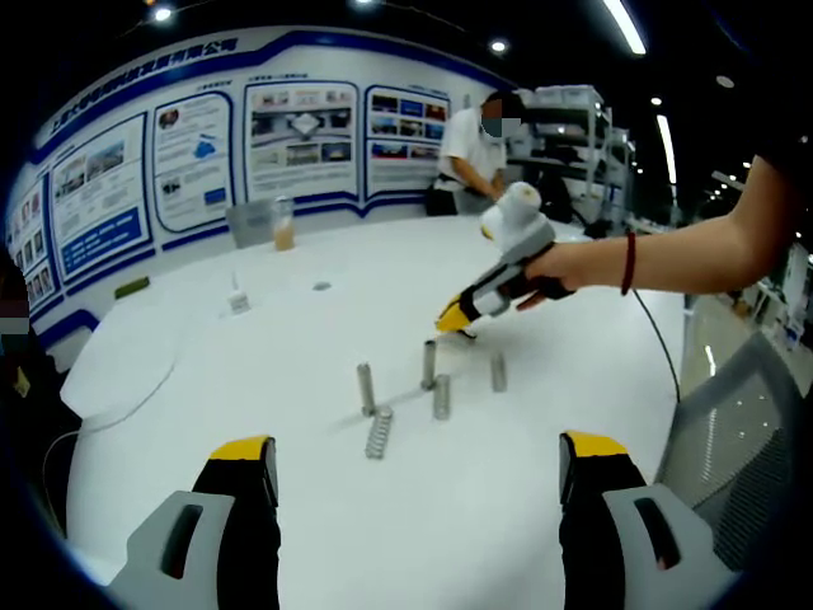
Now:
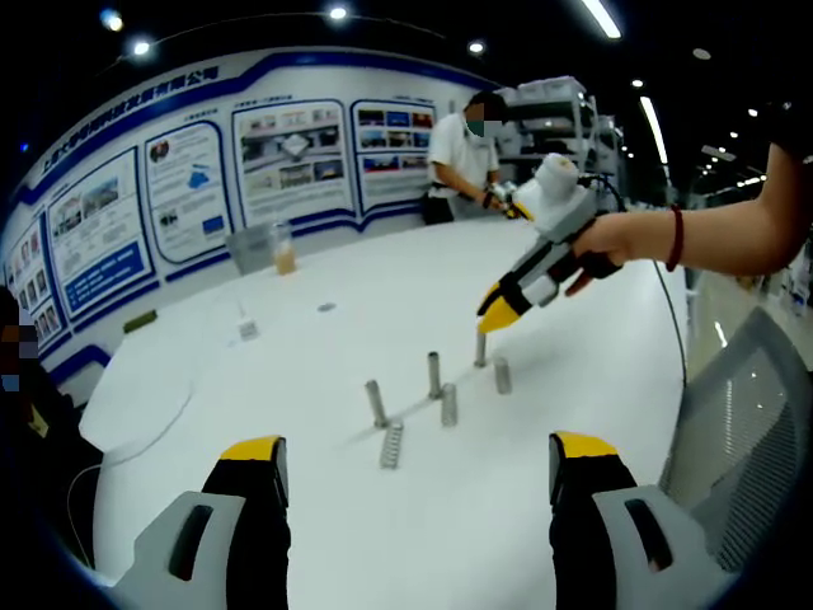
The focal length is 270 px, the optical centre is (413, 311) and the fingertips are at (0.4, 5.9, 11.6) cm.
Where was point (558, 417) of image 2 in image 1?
[554, 419]
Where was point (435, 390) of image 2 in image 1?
[427, 381]
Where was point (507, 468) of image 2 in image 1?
[499, 467]
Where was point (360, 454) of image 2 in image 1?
[346, 441]
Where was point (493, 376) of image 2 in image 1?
[488, 372]
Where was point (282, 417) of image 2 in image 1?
[267, 396]
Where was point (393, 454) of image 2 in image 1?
[379, 444]
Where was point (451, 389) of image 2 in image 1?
[445, 381]
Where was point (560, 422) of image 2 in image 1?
[559, 424]
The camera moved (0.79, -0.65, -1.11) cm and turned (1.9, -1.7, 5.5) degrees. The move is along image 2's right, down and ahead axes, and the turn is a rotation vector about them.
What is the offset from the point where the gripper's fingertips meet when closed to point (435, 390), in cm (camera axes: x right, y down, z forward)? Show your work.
Match in image 1: (427, 381)
Lens distortion: small
With the camera's turn undone = (427, 381) rotated by (-1.9, 1.7, -5.5) degrees = (442, 389)
Shift in x = 442 - 435 = 7 px, too small to triangulate
Depth ≈ 28.9 cm
Right of the camera ≈ 2.4 cm
Down from the camera ≈ 8.8 cm
From the fingertips = (right, down, depth) - fingertips = (2.4, 8.8, 28.9) - (0.4, 5.9, 11.6) = (2.0, 2.9, 17.3) cm
Would closing now pinch that exact spot? no
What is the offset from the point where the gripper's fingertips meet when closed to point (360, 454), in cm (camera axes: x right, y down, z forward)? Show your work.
Match in image 1: (346, 441)
Lens distortion: too large to triangulate
Depth ≈ 23.1 cm
Right of the camera ≈ -5.1 cm
Down from the camera ≈ 13.8 cm
From the fingertips = (right, down, depth) - fingertips = (-5.1, 13.8, 23.1) - (0.4, 5.9, 11.6) = (-5.5, 7.9, 11.5) cm
Would closing now pinch that exact spot? no
